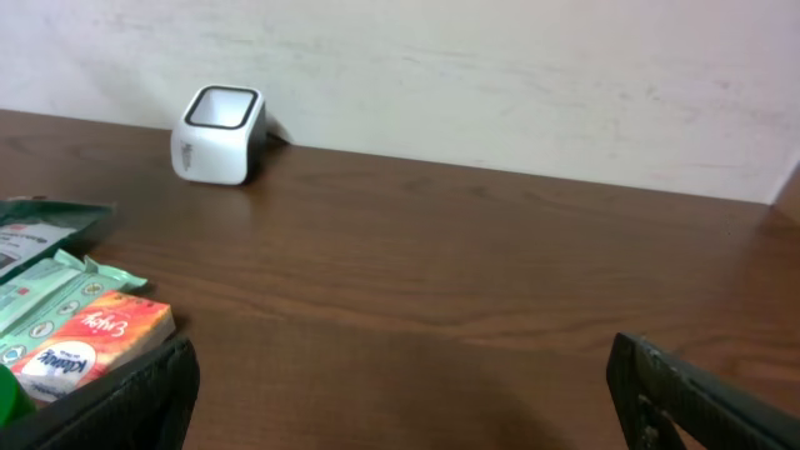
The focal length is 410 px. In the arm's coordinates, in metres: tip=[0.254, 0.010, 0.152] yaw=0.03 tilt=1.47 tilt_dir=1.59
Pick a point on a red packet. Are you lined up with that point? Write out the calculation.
Red packet: pixel (123, 324)
Where the gripper would land, going straight down: below the image
Gap right in the image: about -0.168 m
Gap up in the image: about 0.126 m
Image right, in the arm's axes = (cos(yaw), sin(yaw)) = (cos(0.03), sin(0.03)) = (1.000, 0.030)
Image up, in the arm's axes = (-sin(yaw), cos(yaw)) = (-0.030, 1.000)
Move = gap right * image right + gap up * image up = -0.168 * (1.000, 0.030) + 0.126 * (-0.030, 1.000) = (-0.172, 0.121) m
Goal = tip + move = (0.254, 0.010) + (-0.172, 0.121) = (0.082, 0.131) m
Distance to move = sqrt((-0.172)^2 + 0.121^2) = 0.210 m
Lined up (within 0.02 m)? 0.210 >= 0.02, so no
